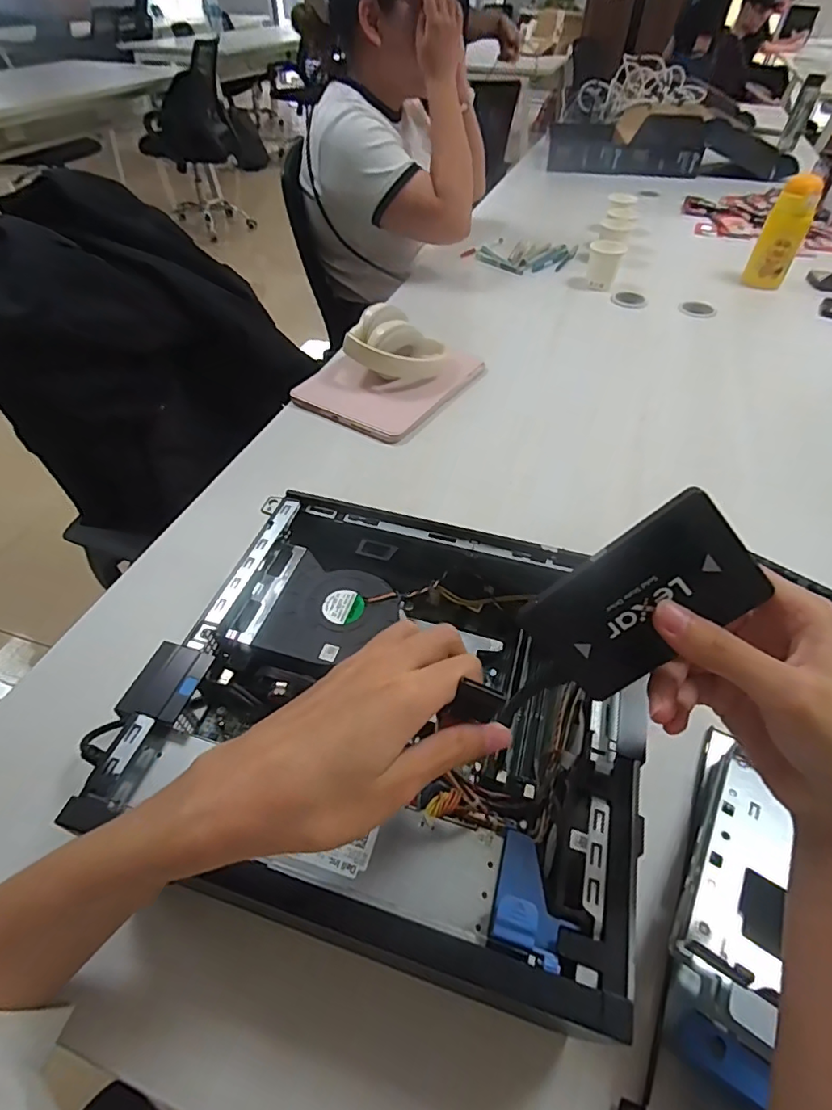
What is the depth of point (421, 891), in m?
0.339
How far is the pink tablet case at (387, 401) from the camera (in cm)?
77.9
